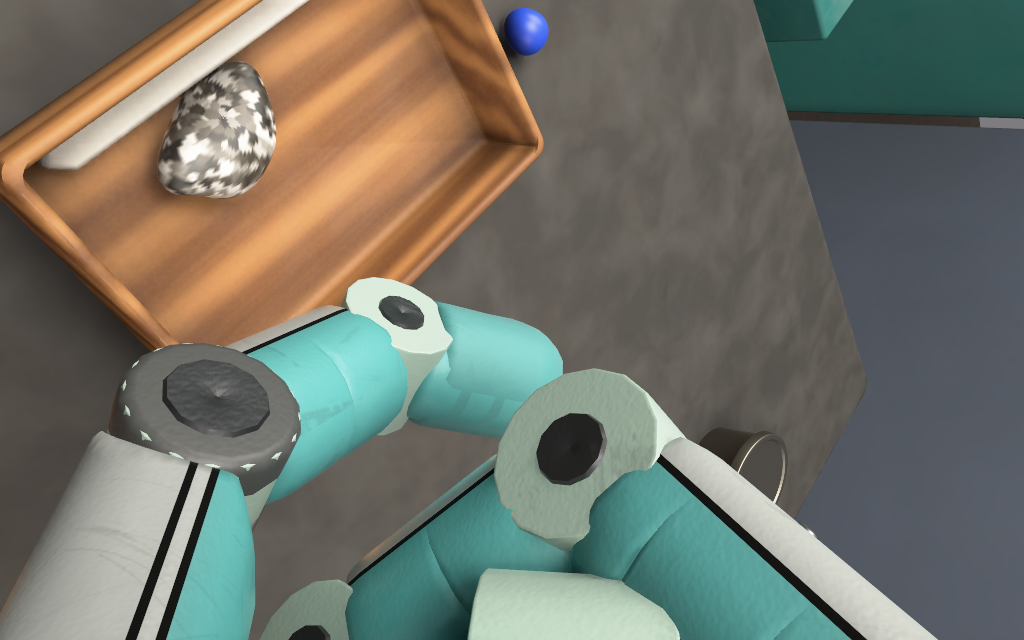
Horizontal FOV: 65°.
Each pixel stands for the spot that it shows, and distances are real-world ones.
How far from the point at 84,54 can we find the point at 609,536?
0.338m

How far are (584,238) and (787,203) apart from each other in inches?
10.89

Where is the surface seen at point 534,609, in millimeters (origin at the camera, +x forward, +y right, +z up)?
(63, 2, -23)

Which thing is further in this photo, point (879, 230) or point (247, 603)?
point (879, 230)

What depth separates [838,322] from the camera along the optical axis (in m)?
0.865

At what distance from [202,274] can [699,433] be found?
48.0 centimetres

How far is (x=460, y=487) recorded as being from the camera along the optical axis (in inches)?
3.24

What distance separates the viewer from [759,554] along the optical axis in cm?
6.1

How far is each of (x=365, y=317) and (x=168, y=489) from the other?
0.132 feet

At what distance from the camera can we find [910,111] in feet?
5.692

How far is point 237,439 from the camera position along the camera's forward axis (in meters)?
0.078

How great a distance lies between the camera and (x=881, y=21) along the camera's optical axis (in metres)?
1.610

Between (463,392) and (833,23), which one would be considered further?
(833,23)

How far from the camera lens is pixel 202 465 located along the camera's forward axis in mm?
73

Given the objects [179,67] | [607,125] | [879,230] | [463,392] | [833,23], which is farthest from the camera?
[879,230]

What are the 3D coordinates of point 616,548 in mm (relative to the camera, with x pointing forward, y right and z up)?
(67, 9, -19)

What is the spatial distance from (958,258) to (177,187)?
144.6 centimetres

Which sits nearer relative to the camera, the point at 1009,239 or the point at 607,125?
the point at 607,125

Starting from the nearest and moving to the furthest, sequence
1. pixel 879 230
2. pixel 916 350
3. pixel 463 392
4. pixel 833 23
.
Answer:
1. pixel 463 392
2. pixel 833 23
3. pixel 916 350
4. pixel 879 230

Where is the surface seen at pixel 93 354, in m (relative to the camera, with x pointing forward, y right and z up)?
(0.350, -0.183, -0.015)

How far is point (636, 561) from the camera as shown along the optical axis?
0.215ft

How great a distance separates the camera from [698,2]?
58.6 centimetres

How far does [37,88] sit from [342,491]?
25.3cm
